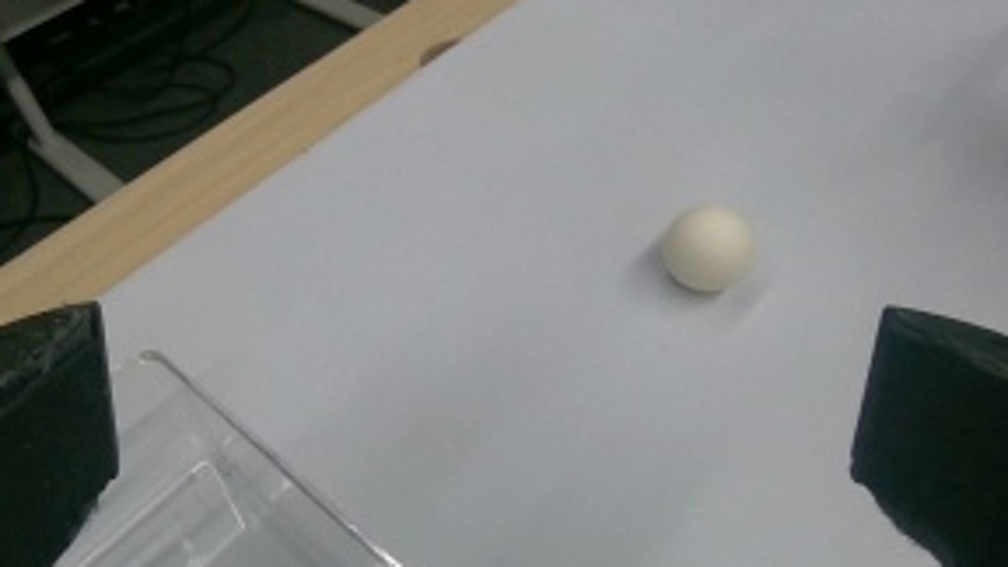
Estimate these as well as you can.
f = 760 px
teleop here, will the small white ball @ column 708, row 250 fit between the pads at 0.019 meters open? No
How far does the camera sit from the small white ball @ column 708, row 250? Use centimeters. About 34.1 centimeters
